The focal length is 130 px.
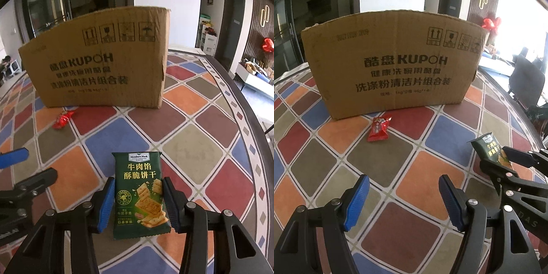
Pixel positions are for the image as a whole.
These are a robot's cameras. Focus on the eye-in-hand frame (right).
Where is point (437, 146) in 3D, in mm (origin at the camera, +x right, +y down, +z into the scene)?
(37, 13, 175)

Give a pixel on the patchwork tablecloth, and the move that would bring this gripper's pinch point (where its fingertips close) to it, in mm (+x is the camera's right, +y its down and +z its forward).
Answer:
(426, 175), offset (27, 5, 22)

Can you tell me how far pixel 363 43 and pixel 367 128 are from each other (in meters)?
0.117

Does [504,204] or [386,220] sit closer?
[504,204]

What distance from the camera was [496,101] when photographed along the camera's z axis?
263 mm

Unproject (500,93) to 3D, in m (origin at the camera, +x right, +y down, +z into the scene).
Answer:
(0.257, -0.127, 0.292)

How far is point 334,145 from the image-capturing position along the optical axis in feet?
0.530

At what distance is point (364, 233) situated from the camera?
0.104 meters

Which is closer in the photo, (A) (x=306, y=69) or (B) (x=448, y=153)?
(B) (x=448, y=153)

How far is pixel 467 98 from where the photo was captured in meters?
0.247

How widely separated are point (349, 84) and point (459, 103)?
0.635ft

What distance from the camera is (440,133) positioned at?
188mm

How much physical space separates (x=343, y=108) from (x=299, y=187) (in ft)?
0.434

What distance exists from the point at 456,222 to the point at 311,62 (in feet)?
0.652

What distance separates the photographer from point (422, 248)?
3.97 inches

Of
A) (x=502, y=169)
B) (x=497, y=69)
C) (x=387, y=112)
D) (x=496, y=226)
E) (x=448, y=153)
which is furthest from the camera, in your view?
(x=497, y=69)

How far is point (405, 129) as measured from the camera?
0.609 ft

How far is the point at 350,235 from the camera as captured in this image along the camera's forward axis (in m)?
0.100
